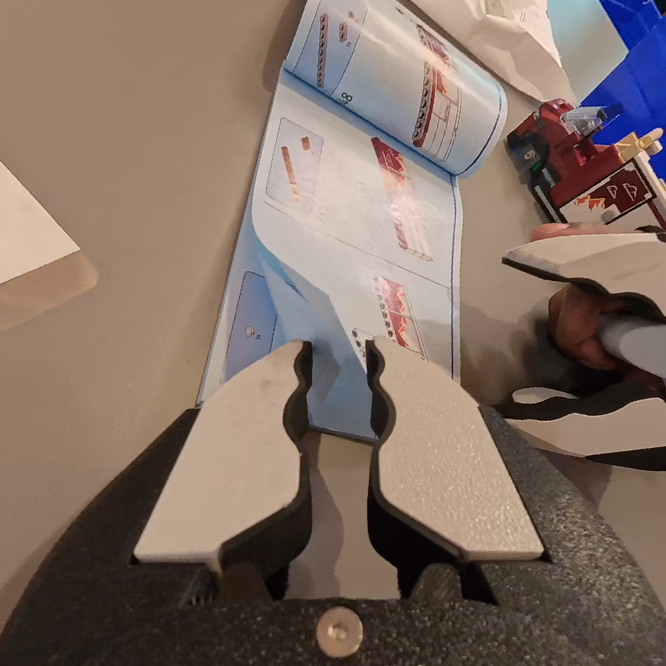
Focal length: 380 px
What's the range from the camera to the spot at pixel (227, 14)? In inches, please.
9 inches
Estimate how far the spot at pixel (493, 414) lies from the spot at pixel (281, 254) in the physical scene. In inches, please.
5 inches
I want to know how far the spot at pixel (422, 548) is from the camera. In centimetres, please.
6 centimetres
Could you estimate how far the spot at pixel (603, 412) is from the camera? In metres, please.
0.17 metres
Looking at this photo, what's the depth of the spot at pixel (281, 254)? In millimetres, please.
181 millimetres
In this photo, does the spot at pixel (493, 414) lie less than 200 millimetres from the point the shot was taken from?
Yes
